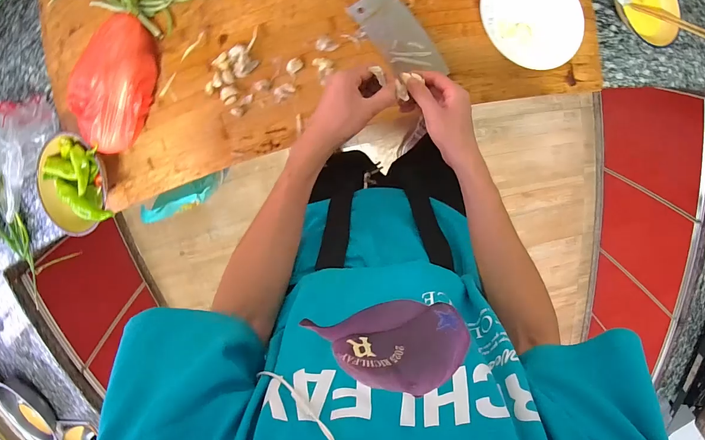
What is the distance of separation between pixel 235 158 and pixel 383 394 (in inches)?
17.86

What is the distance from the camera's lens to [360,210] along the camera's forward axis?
483 mm

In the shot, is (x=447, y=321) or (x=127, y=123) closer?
(x=447, y=321)

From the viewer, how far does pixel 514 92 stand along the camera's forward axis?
532 millimetres

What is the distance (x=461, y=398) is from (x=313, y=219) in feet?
1.07

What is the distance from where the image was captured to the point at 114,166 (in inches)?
22.00

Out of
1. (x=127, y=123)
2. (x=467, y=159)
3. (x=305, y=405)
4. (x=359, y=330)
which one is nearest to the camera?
(x=305, y=405)

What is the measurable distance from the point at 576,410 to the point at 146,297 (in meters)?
1.63

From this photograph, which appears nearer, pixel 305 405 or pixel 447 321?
pixel 305 405

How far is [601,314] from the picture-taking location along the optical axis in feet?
4.66

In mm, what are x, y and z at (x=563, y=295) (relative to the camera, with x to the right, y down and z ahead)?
(999, 341, 1494)

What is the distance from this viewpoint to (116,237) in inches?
51.73

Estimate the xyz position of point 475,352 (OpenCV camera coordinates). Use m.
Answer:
(0.093, 0.100, 0.252)

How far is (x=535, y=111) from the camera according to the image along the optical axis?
1222 millimetres

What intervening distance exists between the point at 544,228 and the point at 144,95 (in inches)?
59.25

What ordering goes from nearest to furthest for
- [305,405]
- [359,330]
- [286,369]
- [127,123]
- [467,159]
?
[305,405]
[286,369]
[359,330]
[467,159]
[127,123]

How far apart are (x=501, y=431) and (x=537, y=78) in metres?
0.54

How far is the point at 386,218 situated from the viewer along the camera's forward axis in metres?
0.47

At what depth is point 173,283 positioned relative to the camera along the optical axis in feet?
5.04

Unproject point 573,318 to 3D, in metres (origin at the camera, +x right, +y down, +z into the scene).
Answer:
(1.096, 0.471, 1.519)

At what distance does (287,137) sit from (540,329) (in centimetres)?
44.7

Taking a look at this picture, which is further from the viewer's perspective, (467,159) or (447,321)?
(467,159)

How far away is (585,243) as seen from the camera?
140.9cm
